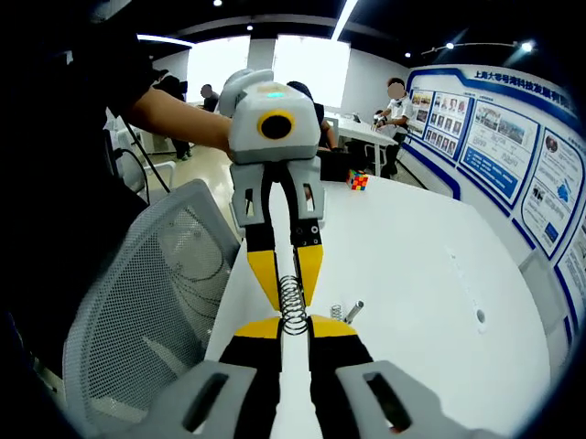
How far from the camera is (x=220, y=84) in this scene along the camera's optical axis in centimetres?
356.0

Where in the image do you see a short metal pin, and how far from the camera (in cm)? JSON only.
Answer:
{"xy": [352, 312], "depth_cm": 26.3}

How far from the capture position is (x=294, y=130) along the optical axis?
13.6 cm

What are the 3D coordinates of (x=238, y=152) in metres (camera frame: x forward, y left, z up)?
(0.148, 0.048, 0.062)

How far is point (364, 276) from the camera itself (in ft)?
1.204

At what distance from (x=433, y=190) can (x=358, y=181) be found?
2.925 m

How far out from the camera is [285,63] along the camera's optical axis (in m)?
3.258

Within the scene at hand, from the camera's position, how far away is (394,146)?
7.125ft

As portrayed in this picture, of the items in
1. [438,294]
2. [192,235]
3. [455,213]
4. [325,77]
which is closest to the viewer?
[192,235]

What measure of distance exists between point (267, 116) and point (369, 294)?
1.102 ft

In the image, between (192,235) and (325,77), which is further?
(325,77)

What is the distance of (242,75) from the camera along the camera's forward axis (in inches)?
4.82

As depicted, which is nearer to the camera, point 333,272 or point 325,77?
point 333,272

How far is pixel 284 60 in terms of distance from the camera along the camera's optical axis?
3.216m

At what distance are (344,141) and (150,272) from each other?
276.8 cm

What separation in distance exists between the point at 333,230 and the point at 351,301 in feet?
0.638

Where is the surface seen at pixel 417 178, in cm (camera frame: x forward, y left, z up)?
(318.2, -236.4, 94.2)

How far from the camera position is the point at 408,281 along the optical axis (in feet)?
1.192
